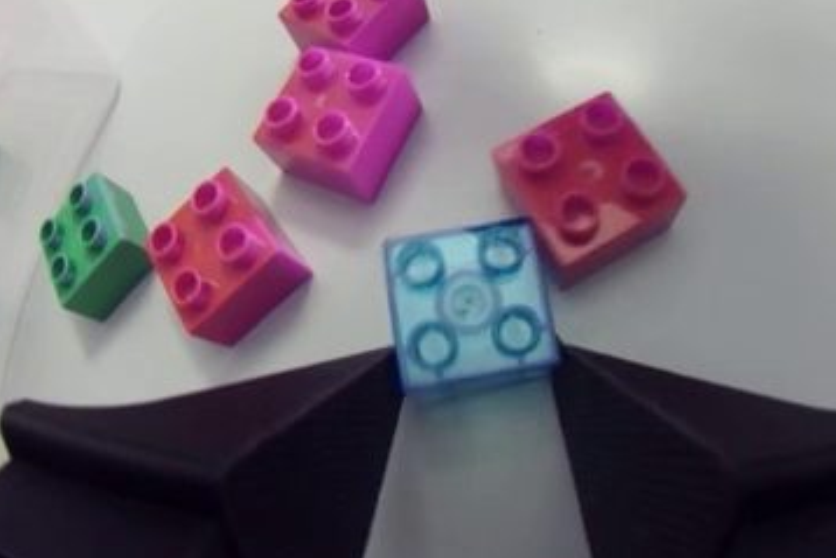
Depth reading at the translucent blue brick at (465, 290), in meters? Answer: 0.110
Depth reading at the green brick at (92, 236), in meters? Answer: 0.125
Let's figure out how wide the translucent blue brick at (465, 290) is. Answer in meters. Answer: 0.032
